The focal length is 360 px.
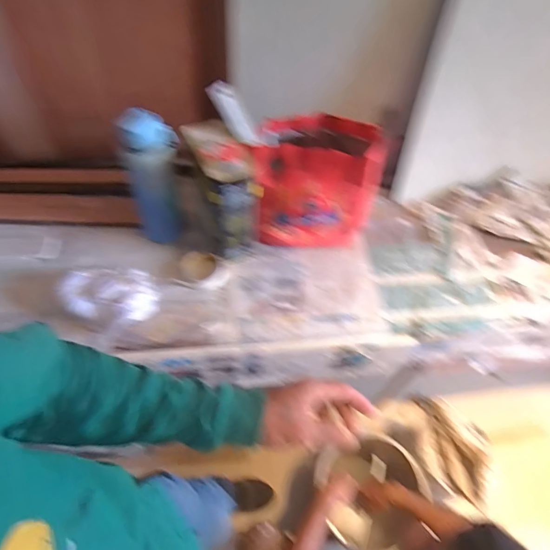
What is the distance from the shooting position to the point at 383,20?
3.512ft

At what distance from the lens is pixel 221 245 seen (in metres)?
0.84

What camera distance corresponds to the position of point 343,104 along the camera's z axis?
1.35 meters

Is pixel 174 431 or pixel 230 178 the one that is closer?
pixel 174 431

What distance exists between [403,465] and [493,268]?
727 millimetres

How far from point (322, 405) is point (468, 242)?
2.323 ft

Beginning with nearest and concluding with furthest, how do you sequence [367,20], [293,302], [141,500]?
1. [141,500]
2. [293,302]
3. [367,20]

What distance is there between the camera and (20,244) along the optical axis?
2.786 ft

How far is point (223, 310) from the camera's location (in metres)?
0.78

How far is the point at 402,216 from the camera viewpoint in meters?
0.98

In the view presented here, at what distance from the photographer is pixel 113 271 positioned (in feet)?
2.62

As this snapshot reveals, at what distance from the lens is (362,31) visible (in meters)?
1.09

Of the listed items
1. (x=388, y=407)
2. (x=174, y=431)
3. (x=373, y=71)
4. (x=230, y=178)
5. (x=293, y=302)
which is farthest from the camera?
(x=388, y=407)

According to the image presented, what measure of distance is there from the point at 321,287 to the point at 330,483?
0.59 metres

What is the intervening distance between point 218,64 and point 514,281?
103.7 centimetres

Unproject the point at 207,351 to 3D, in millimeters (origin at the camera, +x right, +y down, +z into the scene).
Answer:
(-140, 159, 754)

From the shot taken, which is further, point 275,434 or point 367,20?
point 367,20

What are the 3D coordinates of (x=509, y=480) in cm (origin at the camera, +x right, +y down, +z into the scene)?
(94.5, 82.9, 146.8)

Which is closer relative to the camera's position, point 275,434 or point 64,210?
point 275,434

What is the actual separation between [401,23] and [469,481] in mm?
1362

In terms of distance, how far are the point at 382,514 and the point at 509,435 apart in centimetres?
75.8

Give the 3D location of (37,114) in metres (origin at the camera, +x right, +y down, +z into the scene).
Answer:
(-0.629, -0.425, 0.964)

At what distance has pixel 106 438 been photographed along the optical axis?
0.38 metres
